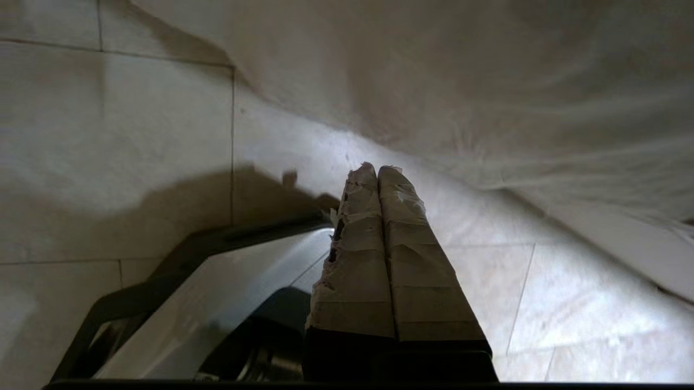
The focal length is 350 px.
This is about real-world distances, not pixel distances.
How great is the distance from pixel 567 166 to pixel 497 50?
123mm

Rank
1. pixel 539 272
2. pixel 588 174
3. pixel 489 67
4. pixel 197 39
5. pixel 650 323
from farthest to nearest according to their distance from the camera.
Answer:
pixel 650 323, pixel 539 272, pixel 197 39, pixel 588 174, pixel 489 67

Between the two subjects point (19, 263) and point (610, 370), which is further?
point (610, 370)

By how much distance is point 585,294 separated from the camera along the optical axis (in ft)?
3.231

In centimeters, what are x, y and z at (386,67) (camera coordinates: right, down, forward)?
(2.3, -7.7, 21.0)

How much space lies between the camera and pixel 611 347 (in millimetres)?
1092

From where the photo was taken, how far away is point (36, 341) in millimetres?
590

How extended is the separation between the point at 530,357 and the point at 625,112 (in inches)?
39.58

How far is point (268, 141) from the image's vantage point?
24.46 inches

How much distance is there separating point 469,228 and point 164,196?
633mm

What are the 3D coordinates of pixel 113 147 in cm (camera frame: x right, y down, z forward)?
(-37.0, -7.8, 55.2)

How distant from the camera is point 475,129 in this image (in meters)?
0.243

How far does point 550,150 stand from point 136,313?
45.7 cm

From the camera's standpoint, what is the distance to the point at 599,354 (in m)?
1.089

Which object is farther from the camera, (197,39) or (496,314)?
(496,314)

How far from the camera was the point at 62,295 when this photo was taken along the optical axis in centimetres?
58.3

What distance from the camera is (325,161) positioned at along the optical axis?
66.1 cm

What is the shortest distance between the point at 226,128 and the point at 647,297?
129.1 cm

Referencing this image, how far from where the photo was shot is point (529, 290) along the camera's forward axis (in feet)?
3.026

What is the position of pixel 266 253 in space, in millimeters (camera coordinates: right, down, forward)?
(-95, 66, 415)

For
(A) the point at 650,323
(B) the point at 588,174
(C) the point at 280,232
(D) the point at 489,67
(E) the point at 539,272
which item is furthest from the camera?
(A) the point at 650,323

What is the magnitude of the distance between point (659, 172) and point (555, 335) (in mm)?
926

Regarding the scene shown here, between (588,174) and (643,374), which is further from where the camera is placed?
(643,374)
